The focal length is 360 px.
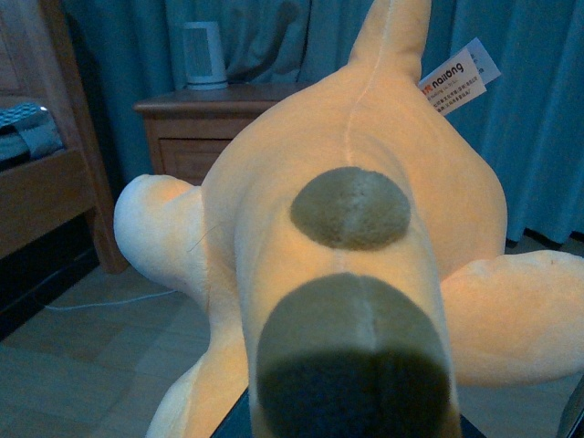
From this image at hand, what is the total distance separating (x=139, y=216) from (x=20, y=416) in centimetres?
82.7

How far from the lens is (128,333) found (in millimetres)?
899

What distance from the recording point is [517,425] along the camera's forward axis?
2.063 ft

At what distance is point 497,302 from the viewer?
0.106m

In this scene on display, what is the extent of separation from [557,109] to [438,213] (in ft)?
3.601

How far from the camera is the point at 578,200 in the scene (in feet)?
3.270

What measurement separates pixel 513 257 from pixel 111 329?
0.990 meters

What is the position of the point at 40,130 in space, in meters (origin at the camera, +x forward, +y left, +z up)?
(0.850, 0.594, 0.220)

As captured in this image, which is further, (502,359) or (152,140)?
(152,140)

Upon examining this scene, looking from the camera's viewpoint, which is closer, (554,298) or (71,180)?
(554,298)

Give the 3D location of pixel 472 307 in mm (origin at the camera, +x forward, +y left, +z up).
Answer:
(106, -53, -25)

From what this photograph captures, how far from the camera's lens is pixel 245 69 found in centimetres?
101.6

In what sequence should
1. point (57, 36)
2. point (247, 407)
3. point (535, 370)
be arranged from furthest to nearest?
point (57, 36) → point (535, 370) → point (247, 407)

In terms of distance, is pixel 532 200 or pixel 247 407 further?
pixel 532 200

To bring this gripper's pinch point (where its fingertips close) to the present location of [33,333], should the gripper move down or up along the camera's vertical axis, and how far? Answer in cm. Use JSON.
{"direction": "down", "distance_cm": 25.9}

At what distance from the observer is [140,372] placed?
2.573 ft

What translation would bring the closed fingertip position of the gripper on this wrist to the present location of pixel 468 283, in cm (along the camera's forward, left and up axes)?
(0.9, -4.6, 0.4)

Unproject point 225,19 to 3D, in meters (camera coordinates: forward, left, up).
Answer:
(0.971, 0.178, 0.548)

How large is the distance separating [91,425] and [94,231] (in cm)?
52.7

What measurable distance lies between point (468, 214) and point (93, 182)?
3.344ft

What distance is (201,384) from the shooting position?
0.377ft

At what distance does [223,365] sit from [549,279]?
10.3 centimetres

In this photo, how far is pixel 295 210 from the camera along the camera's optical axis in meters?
0.068

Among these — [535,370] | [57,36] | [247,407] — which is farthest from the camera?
[57,36]

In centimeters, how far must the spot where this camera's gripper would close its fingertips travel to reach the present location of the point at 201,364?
5.0

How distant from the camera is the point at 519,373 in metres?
0.102

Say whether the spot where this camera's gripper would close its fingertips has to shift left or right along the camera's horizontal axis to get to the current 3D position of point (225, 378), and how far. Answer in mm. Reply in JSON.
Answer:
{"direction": "left", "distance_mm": 28}
